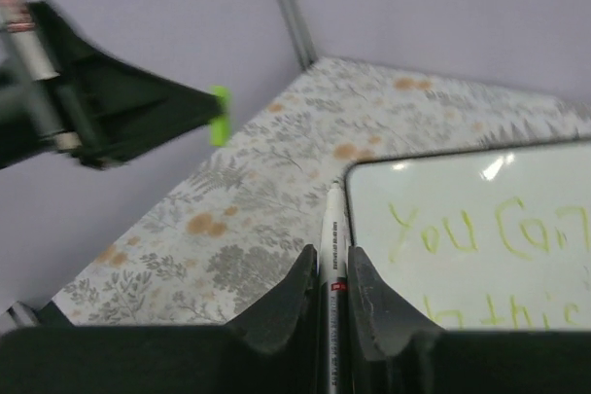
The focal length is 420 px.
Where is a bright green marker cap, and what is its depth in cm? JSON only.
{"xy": [220, 123], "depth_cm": 29.0}
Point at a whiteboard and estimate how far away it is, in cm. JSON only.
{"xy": [540, 236], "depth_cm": 36.5}
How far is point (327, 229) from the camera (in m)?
0.167
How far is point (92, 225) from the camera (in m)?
0.714
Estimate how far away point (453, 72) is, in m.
0.762
